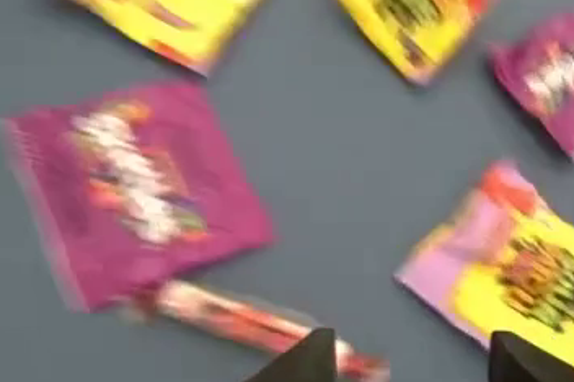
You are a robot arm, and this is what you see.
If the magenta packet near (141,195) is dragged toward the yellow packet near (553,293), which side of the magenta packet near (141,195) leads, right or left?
right
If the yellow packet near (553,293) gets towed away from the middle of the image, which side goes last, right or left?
left
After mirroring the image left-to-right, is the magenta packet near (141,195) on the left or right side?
right
